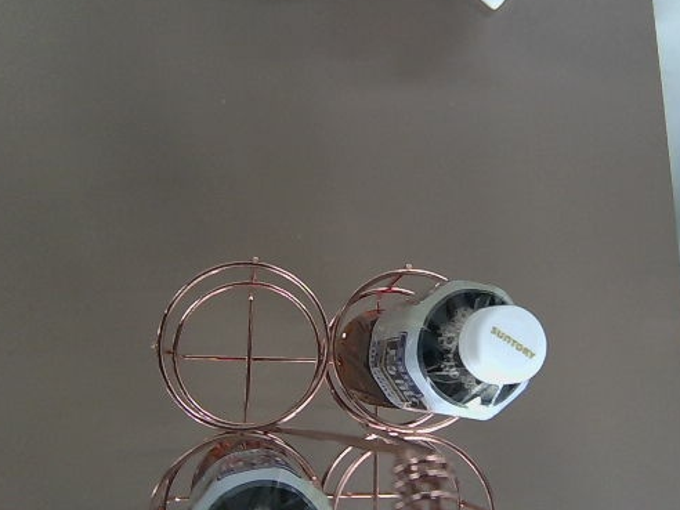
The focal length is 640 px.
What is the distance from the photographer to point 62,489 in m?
0.502

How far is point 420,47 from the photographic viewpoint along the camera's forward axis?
1.875 feet

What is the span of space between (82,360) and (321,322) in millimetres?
189

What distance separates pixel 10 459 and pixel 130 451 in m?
0.089

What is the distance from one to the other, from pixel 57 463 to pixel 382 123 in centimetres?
37.7

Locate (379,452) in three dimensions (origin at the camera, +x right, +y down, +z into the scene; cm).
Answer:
(3.1, 15.6, 50.4)

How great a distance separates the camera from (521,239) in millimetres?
552

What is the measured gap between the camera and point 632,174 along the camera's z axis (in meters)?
0.566

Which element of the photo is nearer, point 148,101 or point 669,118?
point 148,101

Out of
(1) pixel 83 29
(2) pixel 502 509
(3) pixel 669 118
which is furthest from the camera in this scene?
(3) pixel 669 118

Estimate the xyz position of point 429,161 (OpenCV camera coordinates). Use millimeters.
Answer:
(78, -82, 557)

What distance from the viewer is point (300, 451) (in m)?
0.517

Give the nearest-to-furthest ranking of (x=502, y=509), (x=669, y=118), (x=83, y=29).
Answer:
(x=502, y=509) < (x=83, y=29) < (x=669, y=118)

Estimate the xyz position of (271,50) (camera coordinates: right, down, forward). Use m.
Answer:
(-0.058, -0.176, 0.562)

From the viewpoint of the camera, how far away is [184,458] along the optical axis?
508 millimetres

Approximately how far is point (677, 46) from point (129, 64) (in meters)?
0.572

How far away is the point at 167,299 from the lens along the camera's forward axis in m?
0.527

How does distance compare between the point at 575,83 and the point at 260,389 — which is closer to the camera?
the point at 260,389

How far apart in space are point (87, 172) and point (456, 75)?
323 millimetres

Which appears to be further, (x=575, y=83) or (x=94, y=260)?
(x=575, y=83)

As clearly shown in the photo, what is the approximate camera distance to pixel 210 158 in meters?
0.545

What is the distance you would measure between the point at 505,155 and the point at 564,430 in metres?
0.243

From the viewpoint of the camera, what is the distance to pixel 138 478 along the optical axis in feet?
1.660
